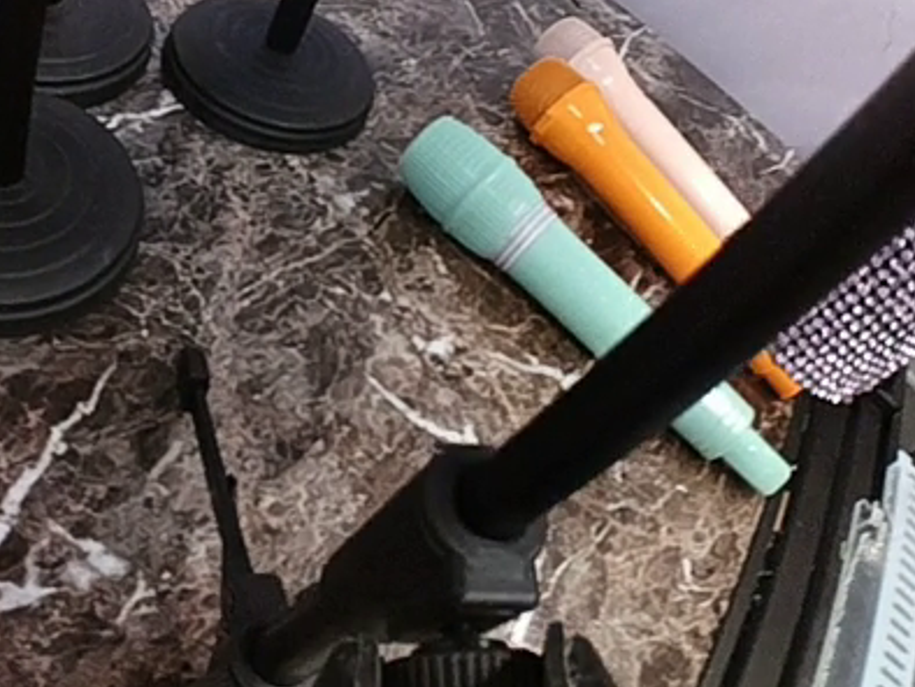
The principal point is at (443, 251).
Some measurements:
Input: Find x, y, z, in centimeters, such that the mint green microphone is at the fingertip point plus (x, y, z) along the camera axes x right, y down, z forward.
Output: (0.4, -8.6, 25.5)
